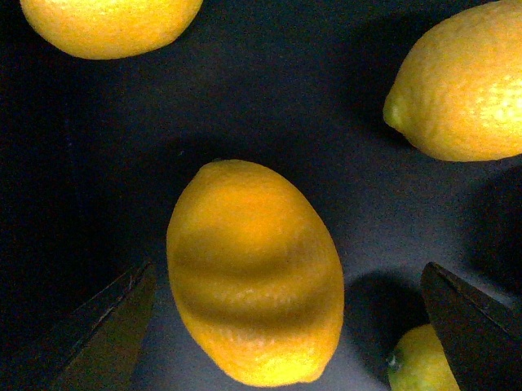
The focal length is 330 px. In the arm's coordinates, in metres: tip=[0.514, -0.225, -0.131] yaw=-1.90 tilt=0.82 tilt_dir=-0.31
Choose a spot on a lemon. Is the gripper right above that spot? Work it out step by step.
Lemon: pixel (254, 270)
Spot straight below the gripper: (286, 272)
Gap right in the image ≈ -0.011 m
Gap up in the image ≈ 0.001 m
Image right, in the arm's axes = (cos(yaw), sin(yaw)) = (cos(-1.90), sin(-1.90)) = (-0.323, -0.946)
Image up, in the arm's axes = (-sin(yaw), cos(yaw)) = (0.946, -0.323)
Move = gap right * image right + gap up * image up = -0.011 * (-0.323, -0.946) + 0.001 * (0.946, -0.323) = (0.004, 0.010) m
Target = tip + move = (0.514, -0.225) + (0.004, 0.010) = (0.518, -0.215) m
Distance to move = sqrt(0.004^2 + 0.010^2) = 0.011 m
Lined up (within 0.02 m)? 0.011 < 0.02, so yes
